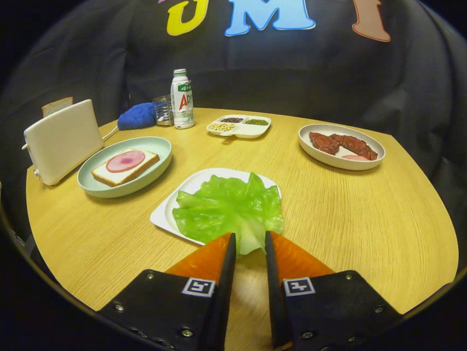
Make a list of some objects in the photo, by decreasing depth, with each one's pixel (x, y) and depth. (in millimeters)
1. blue cloth: [142, 115]; 494 mm
2. white divided plate: [241, 130]; 442 mm
3. white bottle: [181, 92]; 436 mm
4. brown meat patty: [351, 143]; 384 mm
5. brown meat patty: [323, 143]; 372 mm
6. white divided plate: [336, 161]; 301 mm
7. pink ham slice: [127, 161]; 276 mm
8. bread slice: [120, 176]; 238 mm
9. white divided plate: [162, 217]; 185 mm
10. green lettuce leaf: [221, 206]; 180 mm

